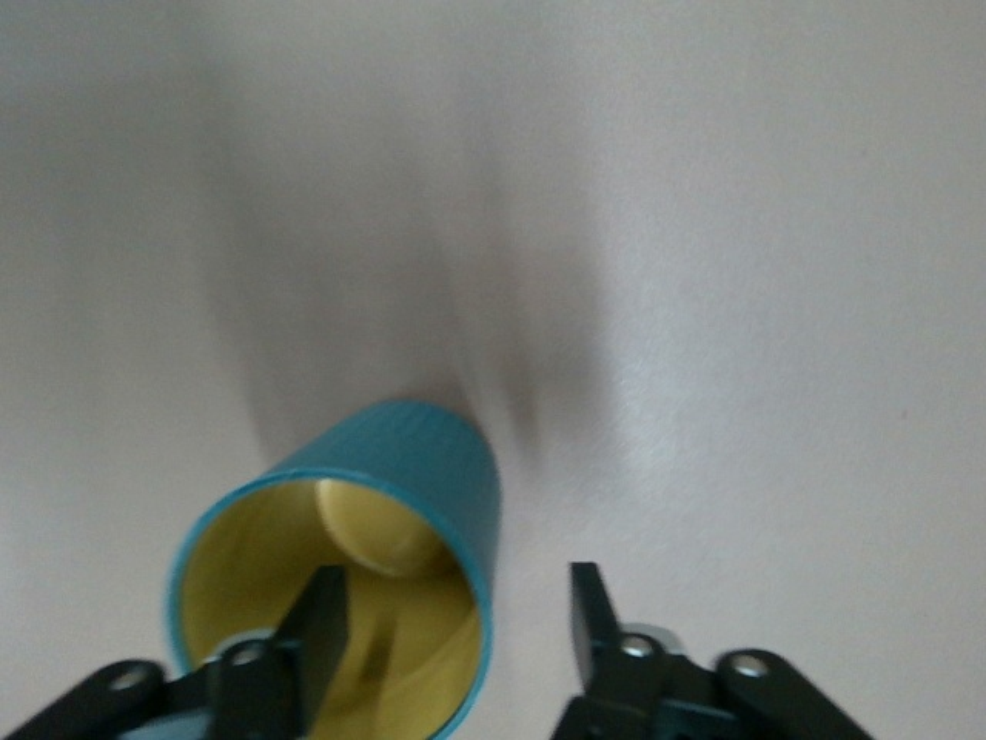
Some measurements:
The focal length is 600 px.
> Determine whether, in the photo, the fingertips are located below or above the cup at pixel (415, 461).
below
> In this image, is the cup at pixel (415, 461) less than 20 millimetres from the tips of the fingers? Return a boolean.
false
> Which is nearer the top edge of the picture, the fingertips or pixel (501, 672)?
the fingertips
